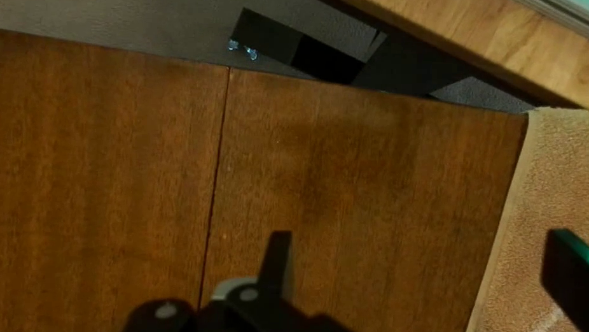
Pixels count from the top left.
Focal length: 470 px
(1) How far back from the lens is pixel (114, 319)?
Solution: 35.4 centimeters
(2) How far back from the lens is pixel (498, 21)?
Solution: 34.0 centimeters
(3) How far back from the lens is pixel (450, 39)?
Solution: 34.3 centimeters
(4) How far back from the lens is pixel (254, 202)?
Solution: 34.6 centimeters
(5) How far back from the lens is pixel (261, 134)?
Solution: 34.3 centimeters
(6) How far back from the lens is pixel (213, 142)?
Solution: 34.4 centimeters
